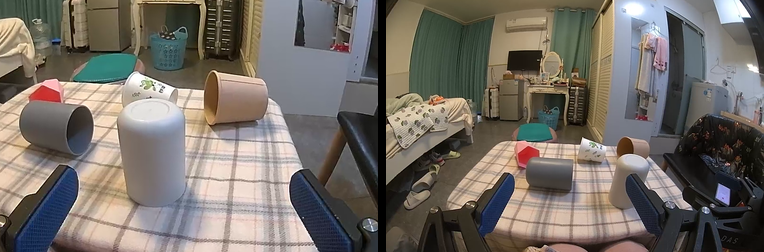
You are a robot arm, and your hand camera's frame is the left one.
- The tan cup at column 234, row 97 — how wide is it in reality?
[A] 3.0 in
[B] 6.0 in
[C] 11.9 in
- [A] 3.0 in
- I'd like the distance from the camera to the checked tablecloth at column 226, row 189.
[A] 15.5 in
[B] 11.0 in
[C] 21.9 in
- [B] 11.0 in
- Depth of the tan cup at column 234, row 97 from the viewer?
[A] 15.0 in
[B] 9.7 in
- [A] 15.0 in
